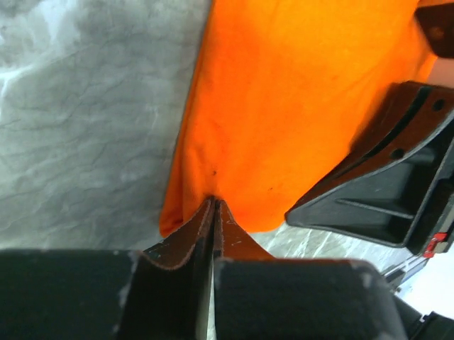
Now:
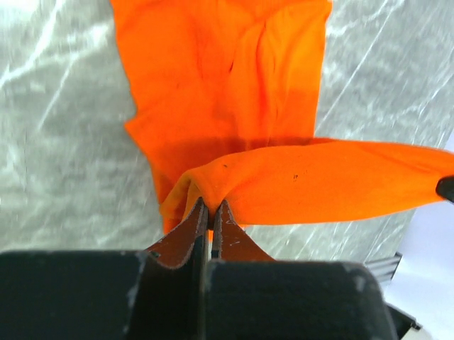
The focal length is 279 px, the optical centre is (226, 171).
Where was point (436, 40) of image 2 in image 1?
out of view
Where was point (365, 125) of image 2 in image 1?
hidden
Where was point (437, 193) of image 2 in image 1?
moved
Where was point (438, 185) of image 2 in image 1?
moved
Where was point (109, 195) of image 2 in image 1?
hidden
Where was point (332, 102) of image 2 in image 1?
hidden
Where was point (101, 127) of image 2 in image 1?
[90, 203]
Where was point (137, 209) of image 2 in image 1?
hidden
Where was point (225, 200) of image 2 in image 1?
moved
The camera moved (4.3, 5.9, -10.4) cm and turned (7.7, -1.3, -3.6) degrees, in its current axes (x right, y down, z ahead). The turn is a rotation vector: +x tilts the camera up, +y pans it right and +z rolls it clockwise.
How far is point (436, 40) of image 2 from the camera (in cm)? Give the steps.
Match in image 1: out of view, so can't triangulate
Depth ≈ 43.6 cm
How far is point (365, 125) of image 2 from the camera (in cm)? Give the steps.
Match in image 1: hidden, so can't triangulate
Depth ≈ 41.2 cm
